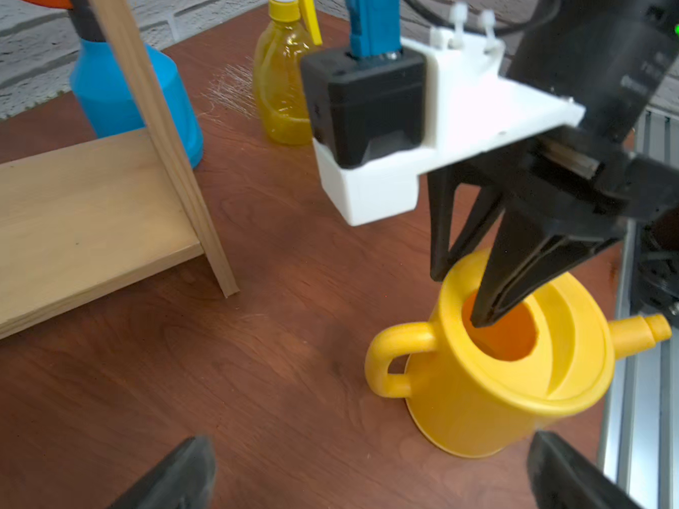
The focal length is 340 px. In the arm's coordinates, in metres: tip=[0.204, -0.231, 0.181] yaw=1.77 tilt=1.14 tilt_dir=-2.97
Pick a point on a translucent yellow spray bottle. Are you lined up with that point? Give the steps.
Translucent yellow spray bottle: at (285, 43)
Where the gripper would land if lowered straight down: (355, 502)
Gap right in the picture ≈ -0.088 m
Gap up in the picture ≈ 0.354 m
Picture right, in the arm's axes = (cos(yaw), sin(yaw)) = (cos(1.77), sin(1.77)) = (-0.198, 0.980)
Picture up, in the arm's axes = (-sin(yaw), cos(yaw)) = (-0.980, -0.198)
Move = gap right × picture right + gap up × picture up = -0.088 × (-0.198, 0.980) + 0.354 × (-0.980, -0.198) = (-0.329, -0.156) m
Goal = tip + move = (0.204, -0.231) + (-0.329, -0.156) = (-0.125, -0.387) m
Length of the move = √((-0.329)² + (-0.156)²) = 0.364 m
Lined up (within 0.02 m)? 0.364 ≥ 0.02, so no
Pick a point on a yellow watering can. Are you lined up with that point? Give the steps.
Yellow watering can: at (487, 384)
Where the gripper would land if lowered straight down: (355, 502)
Gap right in the picture ≈ 0.061 m
Gap up in the picture ≈ 0.038 m
Picture right, in the arm's axes = (cos(yaw), sin(yaw)) = (cos(1.77), sin(1.77)) = (-0.198, 0.980)
Picture up, in the arm's axes = (-sin(yaw), cos(yaw)) = (-0.980, -0.198)
Move = gap right × picture right + gap up × picture up = 0.061 × (-0.198, 0.980) + 0.038 × (-0.980, -0.198) = (-0.049, 0.052) m
Goal = tip + move = (0.204, -0.231) + (-0.049, 0.052) = (0.155, -0.179) m
Length of the move = √((-0.049)² + 0.052²) = 0.071 m
Lined up (within 0.02 m)? 0.071 ≥ 0.02, so no
